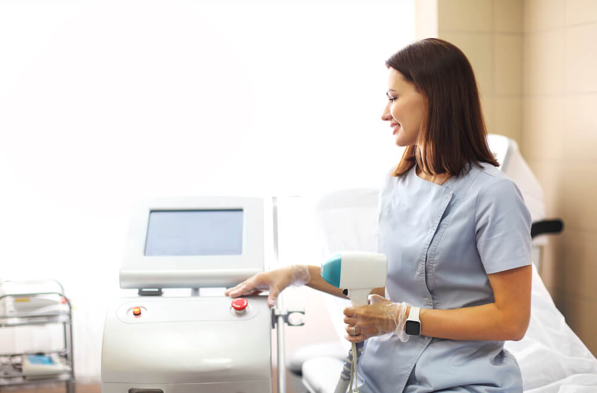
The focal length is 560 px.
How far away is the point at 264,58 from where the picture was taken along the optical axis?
2424 millimetres

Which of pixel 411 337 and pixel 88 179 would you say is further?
pixel 88 179

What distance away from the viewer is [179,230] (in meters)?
1.41

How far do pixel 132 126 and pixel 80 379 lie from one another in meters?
1.12

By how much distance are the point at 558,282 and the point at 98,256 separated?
2.05m

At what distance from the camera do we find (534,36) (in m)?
2.58

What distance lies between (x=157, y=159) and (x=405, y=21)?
1.26 metres

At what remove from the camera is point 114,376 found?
117cm

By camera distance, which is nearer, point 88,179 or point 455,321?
point 455,321

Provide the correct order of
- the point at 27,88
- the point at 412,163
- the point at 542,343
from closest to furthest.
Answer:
the point at 412,163 < the point at 542,343 < the point at 27,88

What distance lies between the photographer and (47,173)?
2.35 meters

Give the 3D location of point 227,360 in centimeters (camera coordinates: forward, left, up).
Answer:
(117, 15, -34)

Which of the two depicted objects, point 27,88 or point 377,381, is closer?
point 377,381

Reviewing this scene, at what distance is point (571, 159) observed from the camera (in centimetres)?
241

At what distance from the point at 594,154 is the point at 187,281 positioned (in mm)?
1784

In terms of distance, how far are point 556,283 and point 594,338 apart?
0.30 meters

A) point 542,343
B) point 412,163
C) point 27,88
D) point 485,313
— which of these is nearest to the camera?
point 485,313

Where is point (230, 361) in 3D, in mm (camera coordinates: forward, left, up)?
(1173, 142, -345)

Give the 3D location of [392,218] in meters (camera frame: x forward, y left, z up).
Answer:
(1.29, -0.22, -0.05)

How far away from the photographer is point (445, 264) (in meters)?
1.15

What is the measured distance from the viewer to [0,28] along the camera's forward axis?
2295 mm

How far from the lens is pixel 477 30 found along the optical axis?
8.41 feet

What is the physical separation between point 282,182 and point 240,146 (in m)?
0.24
